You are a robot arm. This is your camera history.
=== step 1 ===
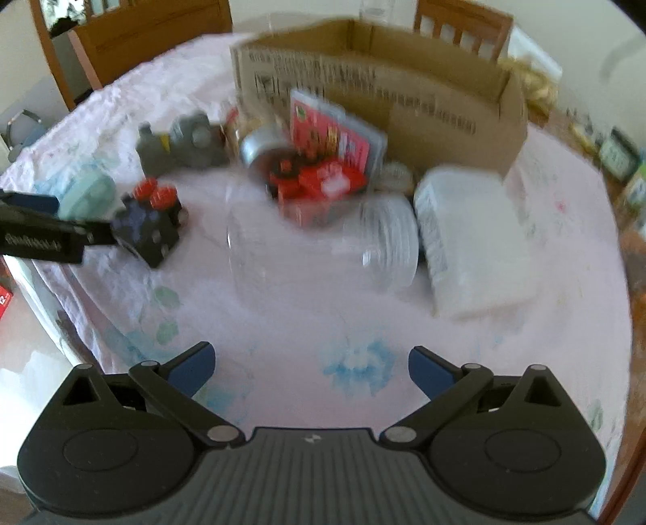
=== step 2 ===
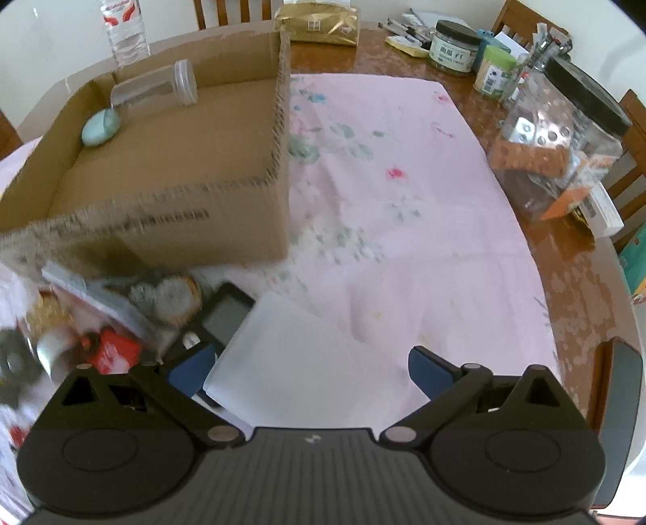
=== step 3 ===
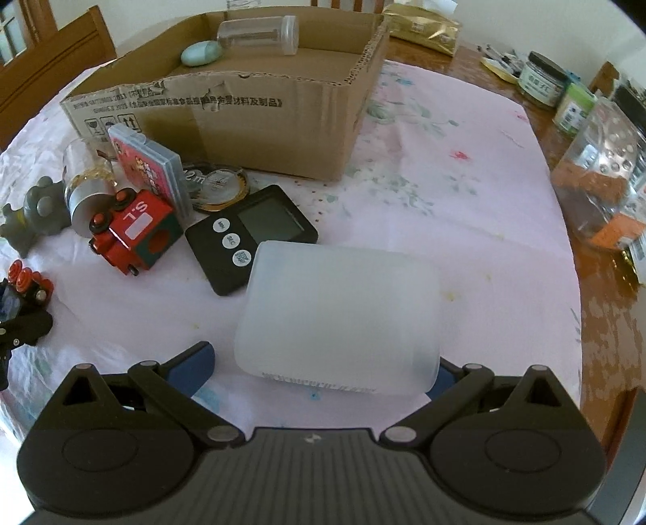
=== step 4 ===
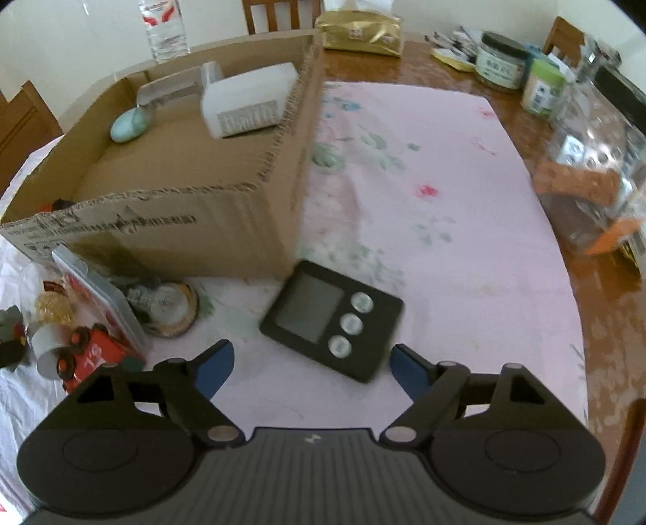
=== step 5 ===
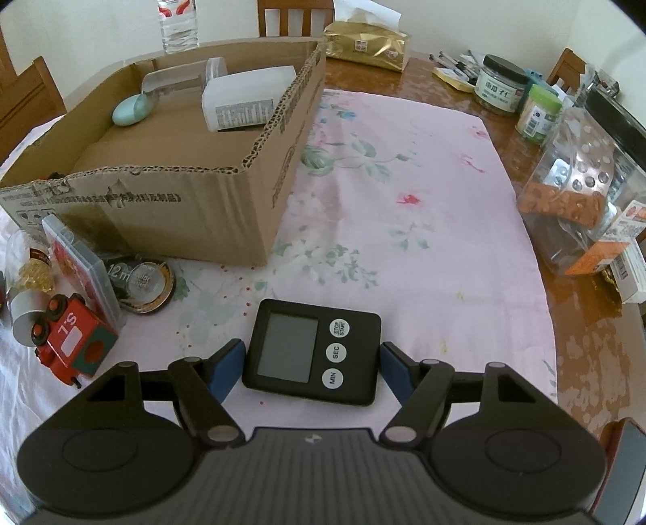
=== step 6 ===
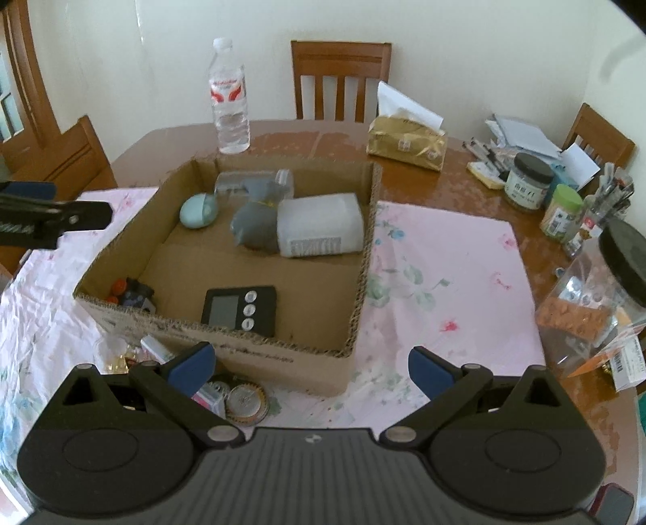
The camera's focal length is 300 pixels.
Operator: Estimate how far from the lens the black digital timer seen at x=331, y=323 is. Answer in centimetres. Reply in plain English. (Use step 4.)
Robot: Approximately 16.0 centimeters.
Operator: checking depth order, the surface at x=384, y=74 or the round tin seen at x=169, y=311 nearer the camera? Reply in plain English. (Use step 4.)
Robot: The round tin seen at x=169, y=311, by the look of it.
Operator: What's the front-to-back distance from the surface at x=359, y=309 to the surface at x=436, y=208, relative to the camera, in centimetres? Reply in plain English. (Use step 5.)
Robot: My estimate is 4.4 centimeters.
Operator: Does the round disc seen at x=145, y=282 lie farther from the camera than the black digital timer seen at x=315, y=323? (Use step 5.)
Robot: Yes.
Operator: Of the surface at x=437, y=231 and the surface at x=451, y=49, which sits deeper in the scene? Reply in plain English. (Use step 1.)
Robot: I'd go with the surface at x=451, y=49.
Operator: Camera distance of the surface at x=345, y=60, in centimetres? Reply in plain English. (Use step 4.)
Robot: The surface at x=345, y=60 sits about 34.4 centimeters away.
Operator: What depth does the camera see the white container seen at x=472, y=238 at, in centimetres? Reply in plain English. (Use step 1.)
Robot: Looks like 14.7 centimeters.
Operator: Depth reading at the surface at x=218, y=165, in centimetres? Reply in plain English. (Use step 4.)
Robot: Close to 21.5 centimeters.
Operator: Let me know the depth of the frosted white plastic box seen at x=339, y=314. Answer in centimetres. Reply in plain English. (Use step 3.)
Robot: I'd estimate 11.7 centimeters.
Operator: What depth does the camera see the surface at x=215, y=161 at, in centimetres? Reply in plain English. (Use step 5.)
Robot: 21.5 centimeters or so.
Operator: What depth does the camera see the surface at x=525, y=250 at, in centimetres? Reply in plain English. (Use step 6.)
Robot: 33.5 centimeters.
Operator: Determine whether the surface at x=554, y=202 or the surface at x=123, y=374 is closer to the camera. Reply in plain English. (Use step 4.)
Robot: The surface at x=123, y=374, I think.
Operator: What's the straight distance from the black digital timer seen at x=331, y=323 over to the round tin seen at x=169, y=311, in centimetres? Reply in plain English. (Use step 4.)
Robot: Roughly 9.9 centimeters.
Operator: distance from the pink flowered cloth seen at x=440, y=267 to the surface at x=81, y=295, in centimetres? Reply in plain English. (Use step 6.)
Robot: I'd say 36.8 centimeters.
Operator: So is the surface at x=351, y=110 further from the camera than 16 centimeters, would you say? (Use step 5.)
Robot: Yes.
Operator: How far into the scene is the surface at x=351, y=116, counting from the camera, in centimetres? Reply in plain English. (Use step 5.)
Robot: Roughly 28.3 centimeters.
